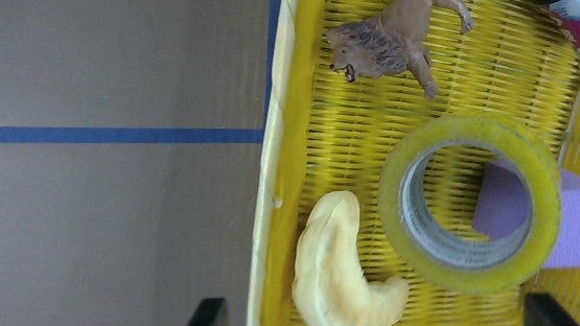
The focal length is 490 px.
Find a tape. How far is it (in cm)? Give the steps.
Pixel: (456, 263)
Opposite edges: (378, 203), (559, 203)
Size in pixels = 559 - 378 = 181 px
Actual size ≈ 9.9 cm
Depth = focal length * actual size / size in pixels = 490 * 9.9 / 181 = 26.8 cm
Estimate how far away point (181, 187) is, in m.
0.302
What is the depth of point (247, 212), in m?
0.319
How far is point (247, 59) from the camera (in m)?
0.291
